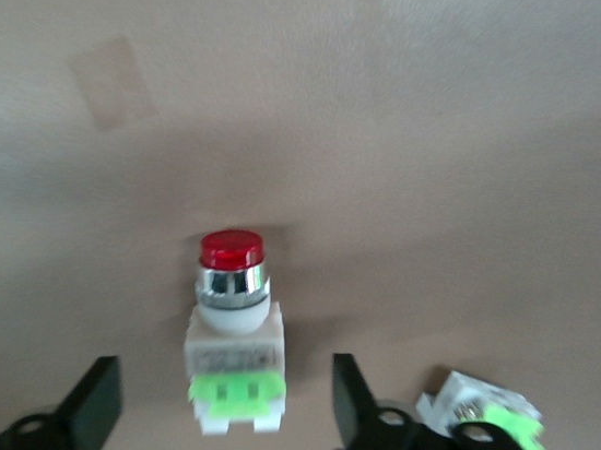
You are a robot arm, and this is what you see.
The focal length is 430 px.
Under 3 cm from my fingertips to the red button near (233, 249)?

No.

